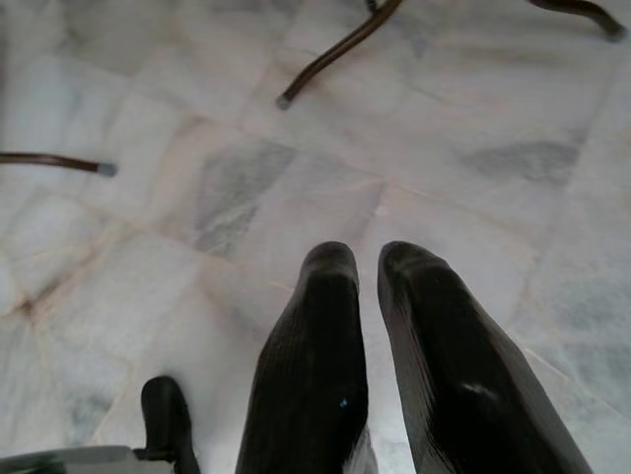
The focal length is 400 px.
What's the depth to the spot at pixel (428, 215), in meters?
The spot at pixel (428, 215) sits about 0.699 m away.

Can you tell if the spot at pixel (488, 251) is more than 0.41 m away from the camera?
Yes

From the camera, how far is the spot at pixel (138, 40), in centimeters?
It's 89.5 cm away.

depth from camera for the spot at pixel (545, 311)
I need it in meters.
Depth: 0.632 m.

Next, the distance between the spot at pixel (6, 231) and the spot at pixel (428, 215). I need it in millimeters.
Approximately 848 mm.

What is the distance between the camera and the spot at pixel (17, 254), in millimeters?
801 mm from the camera.

